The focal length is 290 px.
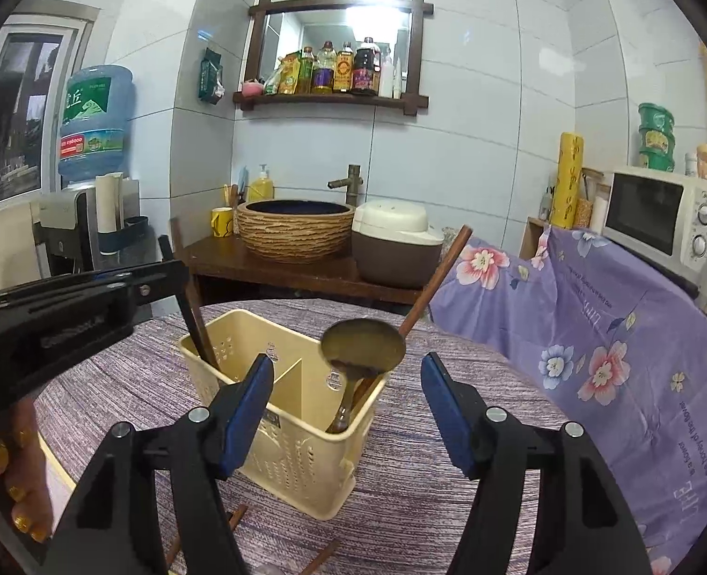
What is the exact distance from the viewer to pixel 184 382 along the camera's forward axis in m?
0.33

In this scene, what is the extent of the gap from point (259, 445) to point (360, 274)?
58.6 centimetres

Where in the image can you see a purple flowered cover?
(603, 356)

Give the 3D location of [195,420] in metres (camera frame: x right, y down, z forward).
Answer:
(-0.048, 0.041, 0.071)

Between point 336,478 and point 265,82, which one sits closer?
point 336,478

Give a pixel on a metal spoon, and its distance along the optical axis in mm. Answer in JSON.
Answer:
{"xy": [362, 344], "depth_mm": 156}

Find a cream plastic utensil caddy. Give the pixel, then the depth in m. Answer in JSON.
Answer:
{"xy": [299, 431], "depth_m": 0.142}

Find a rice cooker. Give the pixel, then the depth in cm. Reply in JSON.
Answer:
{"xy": [393, 243], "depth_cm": 64.4}

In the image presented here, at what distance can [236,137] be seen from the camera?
1035mm

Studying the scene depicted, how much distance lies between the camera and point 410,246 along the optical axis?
64.6 cm

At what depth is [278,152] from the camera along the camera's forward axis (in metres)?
1.05

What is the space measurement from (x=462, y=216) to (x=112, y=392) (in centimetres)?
119.5

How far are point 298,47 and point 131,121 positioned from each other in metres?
0.72

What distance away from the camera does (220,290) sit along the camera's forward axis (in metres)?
0.93

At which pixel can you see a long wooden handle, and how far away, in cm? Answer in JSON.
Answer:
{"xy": [434, 281], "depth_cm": 17.6}

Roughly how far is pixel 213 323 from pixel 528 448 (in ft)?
0.74

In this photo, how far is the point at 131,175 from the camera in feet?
2.39

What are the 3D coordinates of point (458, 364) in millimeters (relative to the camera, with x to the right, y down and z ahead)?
(168, 123, 427)

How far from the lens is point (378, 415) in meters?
0.33

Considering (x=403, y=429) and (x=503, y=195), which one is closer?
(x=403, y=429)

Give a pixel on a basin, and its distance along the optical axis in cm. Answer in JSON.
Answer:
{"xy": [295, 229], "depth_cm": 72.9}

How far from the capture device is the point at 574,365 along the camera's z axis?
1.922ft

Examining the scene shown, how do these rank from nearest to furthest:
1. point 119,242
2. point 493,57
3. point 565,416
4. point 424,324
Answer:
point 565,416
point 424,324
point 119,242
point 493,57
